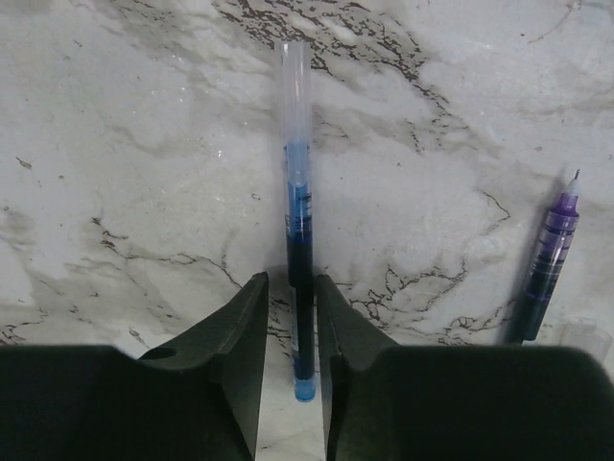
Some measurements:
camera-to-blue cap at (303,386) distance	6.6 inches
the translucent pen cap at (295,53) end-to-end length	1.2 inches
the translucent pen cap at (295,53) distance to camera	4.8 inches
